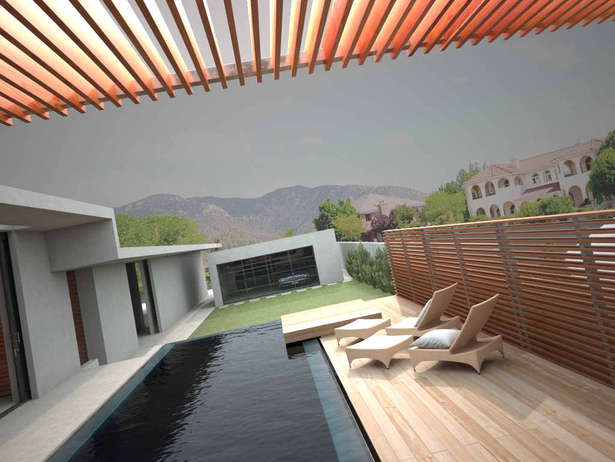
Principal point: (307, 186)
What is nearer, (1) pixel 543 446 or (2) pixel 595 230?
(1) pixel 543 446

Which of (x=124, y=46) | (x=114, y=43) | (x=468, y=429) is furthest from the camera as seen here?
(x=468, y=429)

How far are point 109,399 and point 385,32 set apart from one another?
27.2 feet

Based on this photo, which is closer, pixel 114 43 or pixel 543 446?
pixel 114 43

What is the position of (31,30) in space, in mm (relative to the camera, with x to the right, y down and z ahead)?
(-1102, -622, 2120)

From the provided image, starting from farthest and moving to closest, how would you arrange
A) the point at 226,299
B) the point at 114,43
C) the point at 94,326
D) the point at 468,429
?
the point at 226,299 > the point at 94,326 > the point at 468,429 > the point at 114,43

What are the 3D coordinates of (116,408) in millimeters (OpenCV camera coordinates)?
(-2974, 3463, 8278)

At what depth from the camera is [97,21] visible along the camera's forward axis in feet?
7.22

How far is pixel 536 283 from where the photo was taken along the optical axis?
635 cm

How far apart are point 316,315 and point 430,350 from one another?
17.2ft

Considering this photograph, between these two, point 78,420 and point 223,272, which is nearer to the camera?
point 78,420

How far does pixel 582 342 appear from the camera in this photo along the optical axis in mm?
5650

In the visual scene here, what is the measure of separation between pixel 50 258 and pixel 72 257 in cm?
47

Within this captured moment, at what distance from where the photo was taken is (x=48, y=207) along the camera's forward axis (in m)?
8.61

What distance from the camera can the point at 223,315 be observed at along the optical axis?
2297 centimetres

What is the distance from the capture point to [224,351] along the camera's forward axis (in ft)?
36.6

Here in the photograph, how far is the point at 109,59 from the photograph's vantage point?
9.02 feet

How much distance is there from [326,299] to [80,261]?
1151 cm

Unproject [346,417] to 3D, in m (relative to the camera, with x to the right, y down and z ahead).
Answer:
(0.43, 2.57, 5.90)

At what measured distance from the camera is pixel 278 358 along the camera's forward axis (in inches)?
375

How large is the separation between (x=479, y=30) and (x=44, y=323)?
423 inches

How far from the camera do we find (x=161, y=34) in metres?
2.42

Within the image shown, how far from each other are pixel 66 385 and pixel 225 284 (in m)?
16.7
